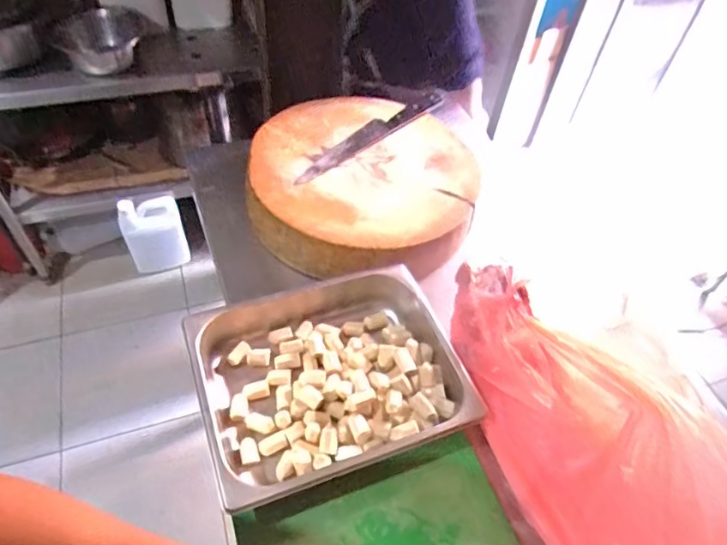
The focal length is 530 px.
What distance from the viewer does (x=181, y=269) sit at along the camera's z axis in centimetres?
182.6

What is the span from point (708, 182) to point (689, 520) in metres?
2.115

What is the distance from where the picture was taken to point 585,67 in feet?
7.023

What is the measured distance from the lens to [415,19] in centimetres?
105.3

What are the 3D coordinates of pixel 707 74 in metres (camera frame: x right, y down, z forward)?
(1.387, -0.796, 2.128)

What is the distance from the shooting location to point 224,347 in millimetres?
718

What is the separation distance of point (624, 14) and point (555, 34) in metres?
0.279

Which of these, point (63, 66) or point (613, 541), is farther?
point (63, 66)

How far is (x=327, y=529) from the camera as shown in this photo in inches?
23.30

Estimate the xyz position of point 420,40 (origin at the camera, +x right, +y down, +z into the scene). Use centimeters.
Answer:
(11.7, -47.6, 108.4)

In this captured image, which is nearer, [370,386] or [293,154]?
[370,386]

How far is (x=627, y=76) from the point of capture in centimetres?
216.7

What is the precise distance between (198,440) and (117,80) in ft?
3.271

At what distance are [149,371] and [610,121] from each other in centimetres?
206.1

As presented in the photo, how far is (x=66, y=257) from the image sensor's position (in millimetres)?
1764

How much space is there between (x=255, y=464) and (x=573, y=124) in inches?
84.23

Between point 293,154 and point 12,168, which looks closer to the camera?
point 293,154

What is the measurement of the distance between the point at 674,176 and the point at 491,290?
191.7cm

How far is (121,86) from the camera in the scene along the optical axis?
1.354 metres

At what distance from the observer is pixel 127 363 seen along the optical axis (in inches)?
63.63

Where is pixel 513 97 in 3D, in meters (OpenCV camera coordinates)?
(0.637, -0.746, 2.248)

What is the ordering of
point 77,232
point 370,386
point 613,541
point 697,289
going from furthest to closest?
point 697,289
point 77,232
point 370,386
point 613,541

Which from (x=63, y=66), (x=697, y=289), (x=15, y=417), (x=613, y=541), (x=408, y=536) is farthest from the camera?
(x=697, y=289)
